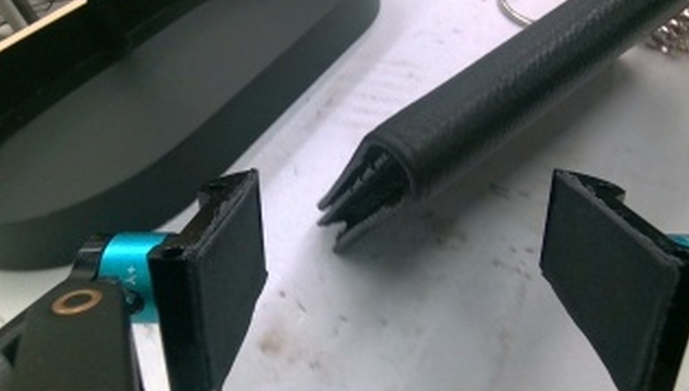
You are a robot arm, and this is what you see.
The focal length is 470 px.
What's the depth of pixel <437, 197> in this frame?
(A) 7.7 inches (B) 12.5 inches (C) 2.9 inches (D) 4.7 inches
A
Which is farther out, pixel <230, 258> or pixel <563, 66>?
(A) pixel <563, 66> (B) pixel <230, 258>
A
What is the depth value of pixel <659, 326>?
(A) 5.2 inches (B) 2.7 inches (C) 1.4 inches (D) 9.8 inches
B
